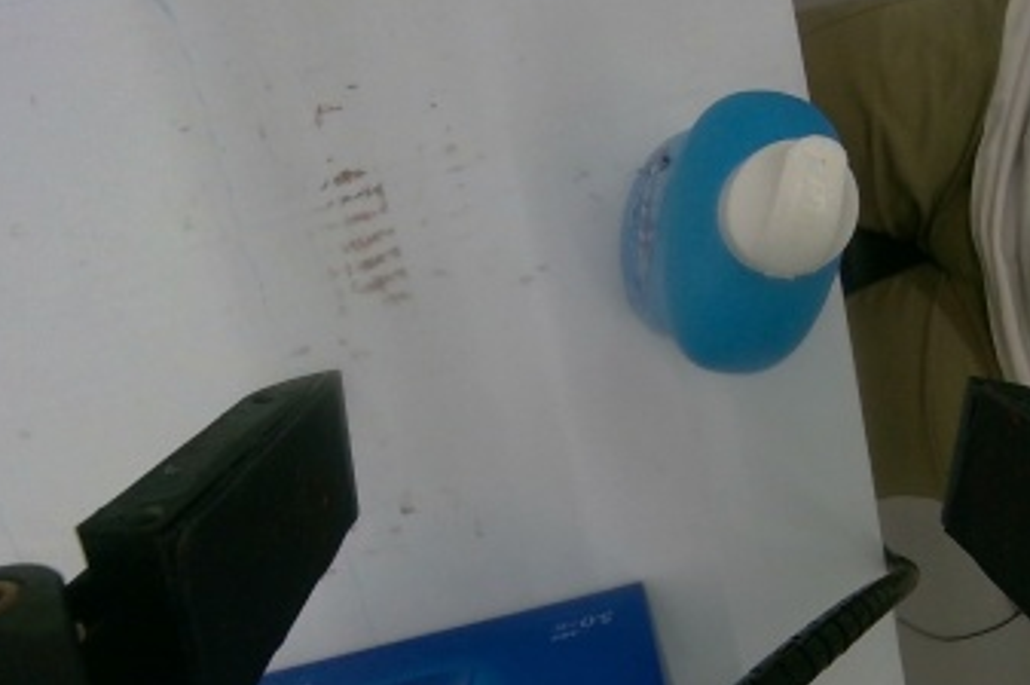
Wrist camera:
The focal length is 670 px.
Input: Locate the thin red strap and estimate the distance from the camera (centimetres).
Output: I can't find the thin red strap in this picture.
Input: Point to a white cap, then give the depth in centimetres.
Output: <787, 206>, 15.5 cm
